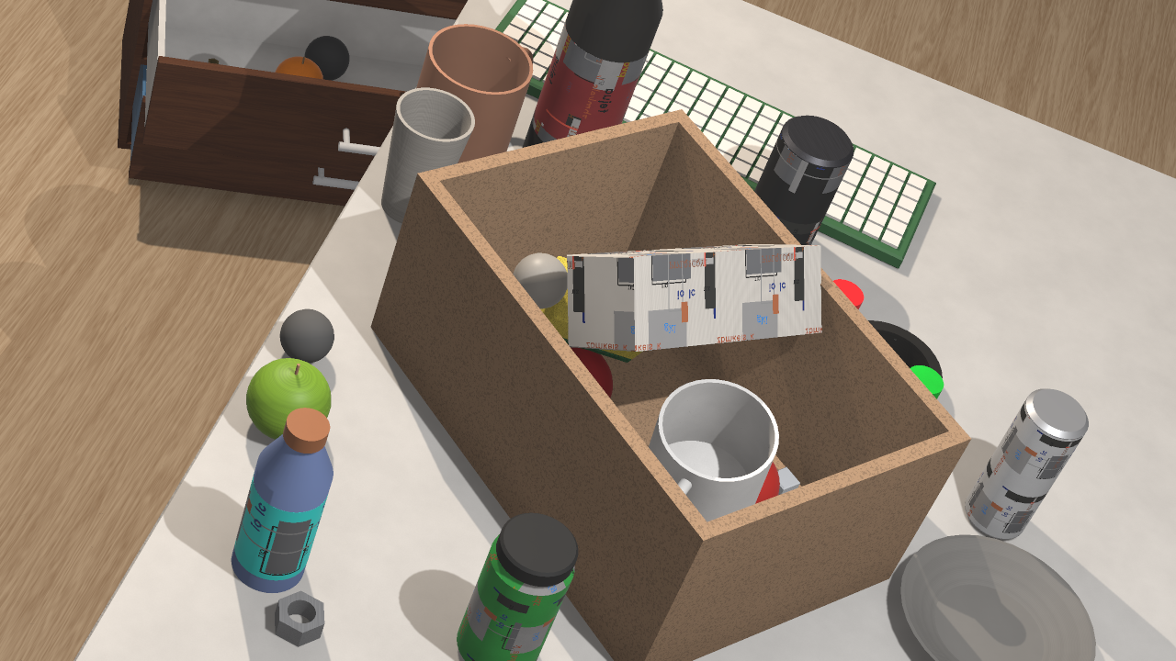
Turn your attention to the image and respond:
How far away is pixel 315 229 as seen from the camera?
2.976 meters

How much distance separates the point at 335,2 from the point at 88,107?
1.195ft

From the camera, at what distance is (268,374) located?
173.4 centimetres

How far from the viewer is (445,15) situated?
2866 mm

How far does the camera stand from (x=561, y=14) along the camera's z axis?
2212mm

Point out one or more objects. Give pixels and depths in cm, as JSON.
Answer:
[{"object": "cup", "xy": [423, 142], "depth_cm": 189.6}, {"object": "nut", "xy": [302, 609], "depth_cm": 165.0}]

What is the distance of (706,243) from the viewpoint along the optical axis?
1902 mm

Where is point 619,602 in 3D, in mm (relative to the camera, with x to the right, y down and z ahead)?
(23, 197, 1679)

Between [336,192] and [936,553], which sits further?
[336,192]

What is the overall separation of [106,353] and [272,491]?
119.7 cm

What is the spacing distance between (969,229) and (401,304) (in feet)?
2.041

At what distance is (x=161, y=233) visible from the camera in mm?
2894

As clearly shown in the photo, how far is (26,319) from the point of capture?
8.968 feet

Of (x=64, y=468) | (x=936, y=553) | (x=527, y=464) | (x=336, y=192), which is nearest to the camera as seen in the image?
(x=527, y=464)

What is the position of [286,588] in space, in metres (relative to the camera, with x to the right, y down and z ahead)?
(-0.216, 0.185, 1.664)

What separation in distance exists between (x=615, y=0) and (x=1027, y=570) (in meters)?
0.574

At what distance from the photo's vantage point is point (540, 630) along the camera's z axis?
1.625 meters

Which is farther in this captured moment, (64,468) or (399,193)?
(64,468)
